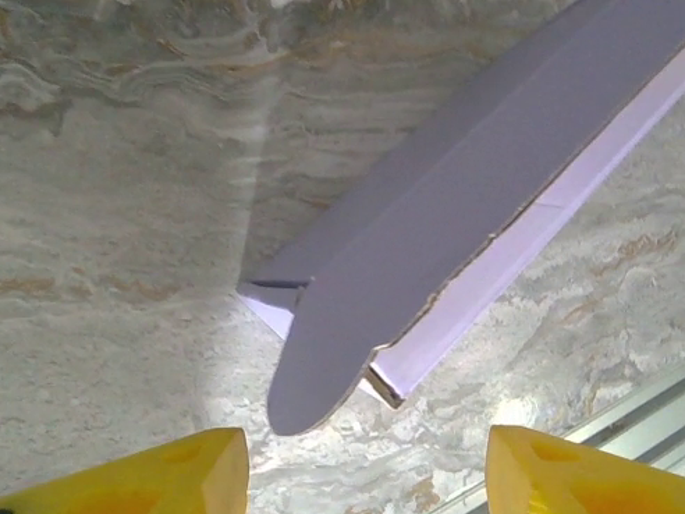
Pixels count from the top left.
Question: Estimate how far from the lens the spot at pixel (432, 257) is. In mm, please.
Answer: Approximately 139 millimetres

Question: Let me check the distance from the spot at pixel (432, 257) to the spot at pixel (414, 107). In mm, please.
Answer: Approximately 186 millimetres

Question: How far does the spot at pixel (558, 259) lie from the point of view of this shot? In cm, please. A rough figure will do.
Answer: Approximately 33 centimetres

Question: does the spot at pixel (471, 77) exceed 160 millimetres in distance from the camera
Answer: Yes

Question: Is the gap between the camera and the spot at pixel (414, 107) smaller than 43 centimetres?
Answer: Yes

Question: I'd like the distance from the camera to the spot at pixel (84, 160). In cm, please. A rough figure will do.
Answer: Approximately 25 centimetres

